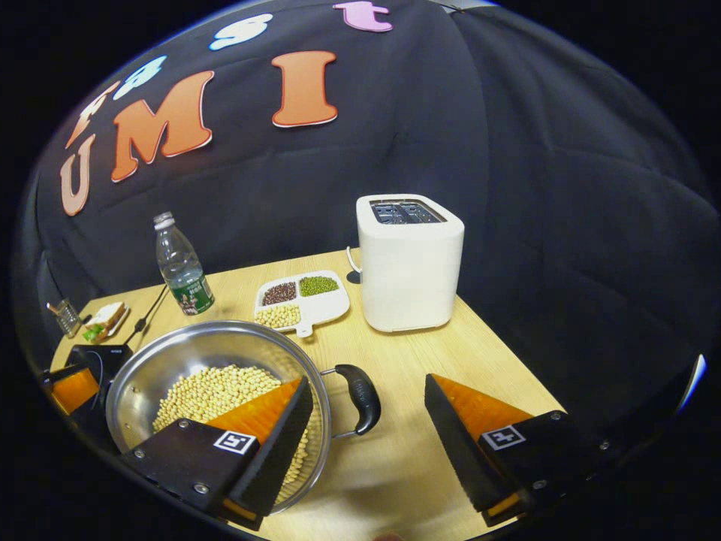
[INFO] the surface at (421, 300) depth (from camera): 26.0 cm
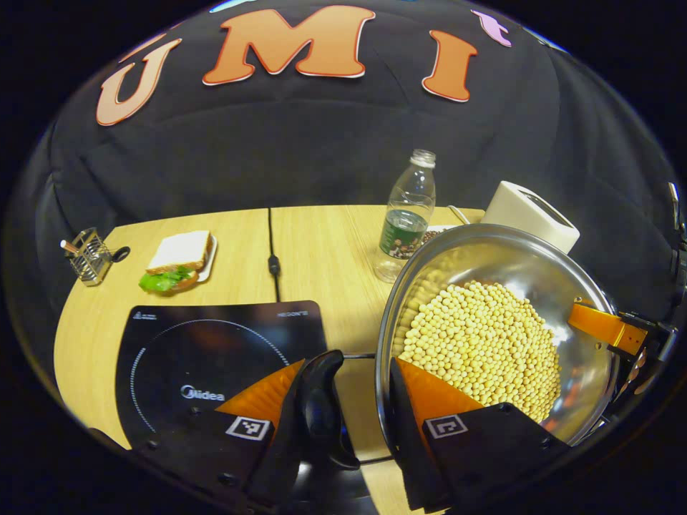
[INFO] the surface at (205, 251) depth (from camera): 30.0 cm
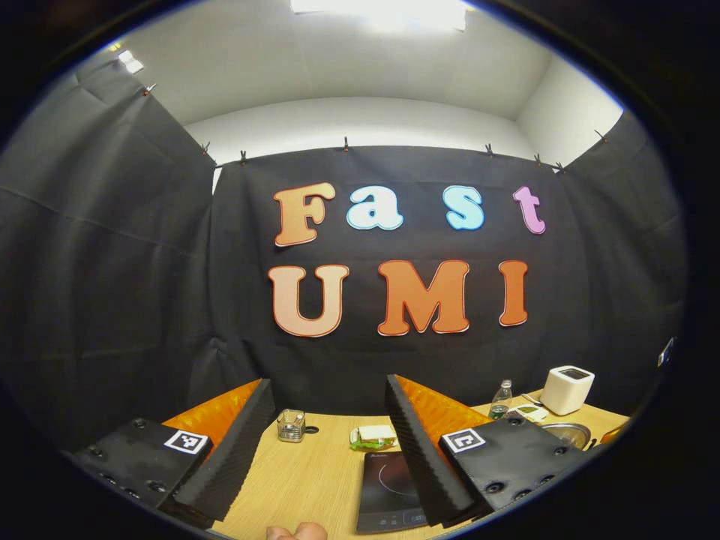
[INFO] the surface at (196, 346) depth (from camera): 67.9 cm
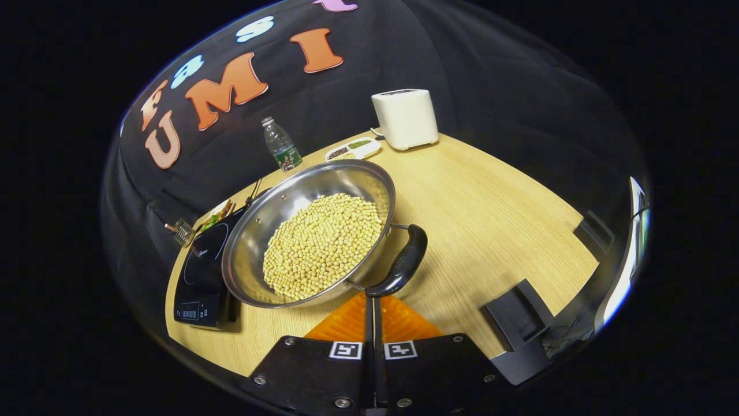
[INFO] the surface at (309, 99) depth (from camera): 53.6 cm
